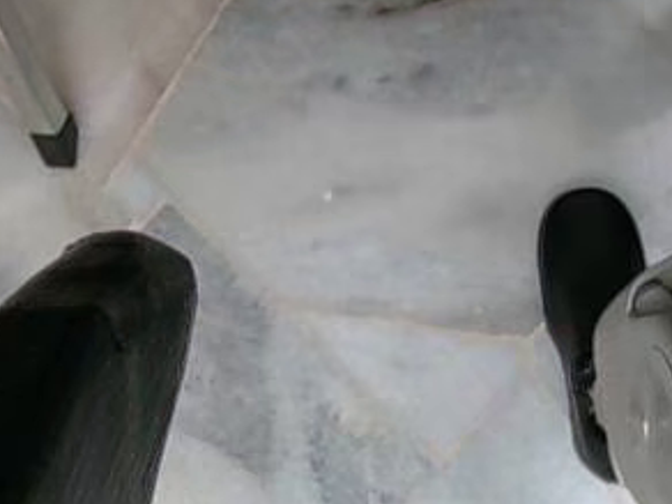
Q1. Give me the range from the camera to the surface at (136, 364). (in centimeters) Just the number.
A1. 8.3

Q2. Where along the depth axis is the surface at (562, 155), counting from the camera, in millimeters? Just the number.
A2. 643

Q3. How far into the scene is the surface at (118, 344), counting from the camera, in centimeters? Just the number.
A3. 7.9

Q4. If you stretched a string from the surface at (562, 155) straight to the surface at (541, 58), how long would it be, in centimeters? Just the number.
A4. 7.2

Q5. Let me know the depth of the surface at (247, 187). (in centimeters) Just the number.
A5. 65.5

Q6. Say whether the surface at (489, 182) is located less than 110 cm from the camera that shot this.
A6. Yes

